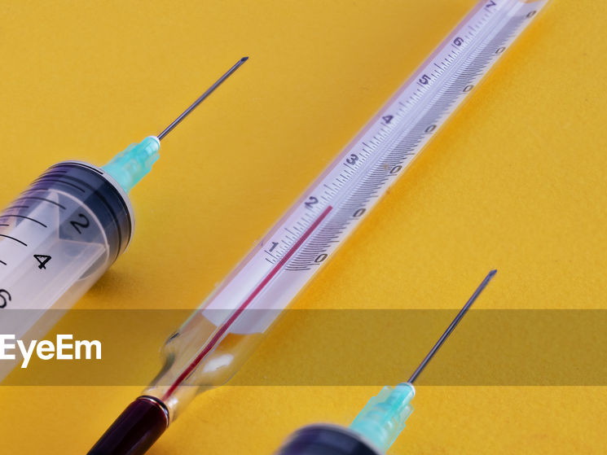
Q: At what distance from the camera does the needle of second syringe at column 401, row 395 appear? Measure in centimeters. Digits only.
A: 21.4
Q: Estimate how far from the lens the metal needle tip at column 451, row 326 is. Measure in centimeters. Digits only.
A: 22.9
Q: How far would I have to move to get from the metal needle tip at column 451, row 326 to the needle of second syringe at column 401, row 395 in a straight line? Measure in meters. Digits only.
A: 0.021
